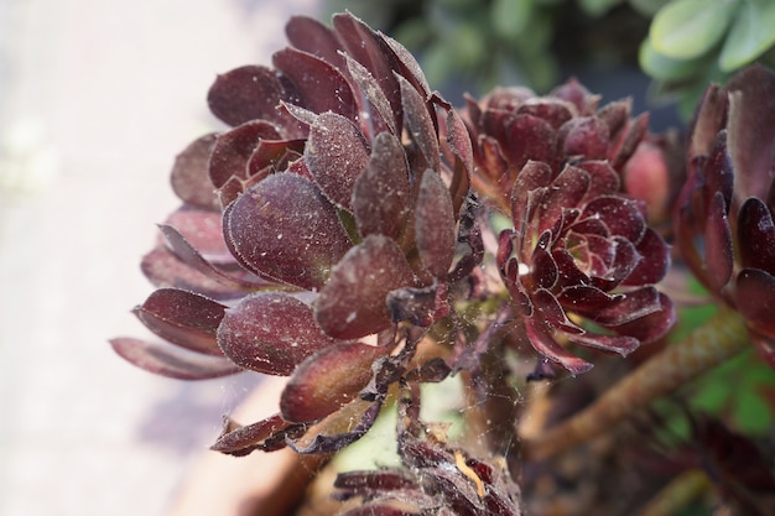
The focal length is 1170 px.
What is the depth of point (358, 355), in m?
0.283
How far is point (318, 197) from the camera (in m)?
0.288
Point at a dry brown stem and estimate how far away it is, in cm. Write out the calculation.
Position in the image: (648, 384)
Edge pixels: (529, 455), (744, 324)
Span in the image = √((744 - 529)² + (455 - 324)²) = 252 px
Actual span ≈ 8.3 cm
Depth = focal length · actual span / span in the image = 1170 · 8.3 / 252 = 38.5 cm
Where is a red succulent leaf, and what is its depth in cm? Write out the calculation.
Position in the image: (286, 232)
Edge pixels: (234, 202), (338, 260)
Span in the image = √((338 - 234)² + (260 - 202)²) = 119 px
Actual span ≈ 2.9 cm
Depth = focal length · actual span / span in the image = 1170 · 2.9 / 119 = 28.5 cm
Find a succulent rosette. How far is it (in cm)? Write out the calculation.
Position in the image: (310, 229)
Edge pixels: (235, 452), (376, 32)
Span in the image = √((376 - 235)² + (452 - 32)²) = 443 px
Actual span ≈ 11.0 cm
Depth = focal length · actual span / span in the image = 1170 · 11.0 / 443 = 29.1 cm
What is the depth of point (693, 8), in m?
0.394
